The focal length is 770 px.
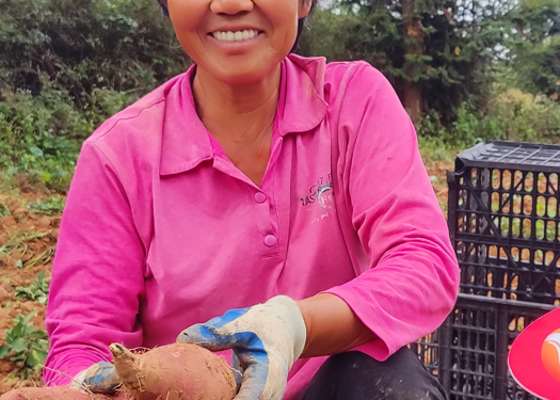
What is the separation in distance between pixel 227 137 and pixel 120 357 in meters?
0.56

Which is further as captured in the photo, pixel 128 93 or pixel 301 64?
pixel 128 93

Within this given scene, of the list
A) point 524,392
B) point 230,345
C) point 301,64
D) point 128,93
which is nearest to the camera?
point 230,345

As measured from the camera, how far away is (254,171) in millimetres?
1437

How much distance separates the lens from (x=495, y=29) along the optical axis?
1001 cm

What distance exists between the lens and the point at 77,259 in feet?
4.36

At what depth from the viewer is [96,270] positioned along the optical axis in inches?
52.3

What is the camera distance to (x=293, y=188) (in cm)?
139

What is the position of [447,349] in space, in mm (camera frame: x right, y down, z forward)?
(527, 468, 2398)

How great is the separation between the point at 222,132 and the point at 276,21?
0.24 m

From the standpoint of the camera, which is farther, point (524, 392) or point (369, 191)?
point (524, 392)

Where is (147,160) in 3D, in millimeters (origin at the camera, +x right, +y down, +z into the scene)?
(-237, -72, 1392)

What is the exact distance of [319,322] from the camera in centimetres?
116

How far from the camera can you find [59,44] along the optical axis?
8.95m

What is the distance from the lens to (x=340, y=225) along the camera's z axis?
55.1 inches

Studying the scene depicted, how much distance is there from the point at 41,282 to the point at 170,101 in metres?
2.48

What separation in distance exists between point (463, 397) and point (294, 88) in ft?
4.62

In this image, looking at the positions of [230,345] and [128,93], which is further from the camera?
[128,93]

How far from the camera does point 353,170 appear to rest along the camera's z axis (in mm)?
1376

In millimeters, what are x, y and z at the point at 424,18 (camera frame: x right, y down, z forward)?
(1954, -2460, 10187)

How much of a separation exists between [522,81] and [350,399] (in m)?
11.6

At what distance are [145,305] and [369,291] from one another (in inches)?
17.3

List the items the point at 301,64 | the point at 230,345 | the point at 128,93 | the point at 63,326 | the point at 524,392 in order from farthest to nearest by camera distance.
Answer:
the point at 128,93 → the point at 524,392 → the point at 301,64 → the point at 63,326 → the point at 230,345
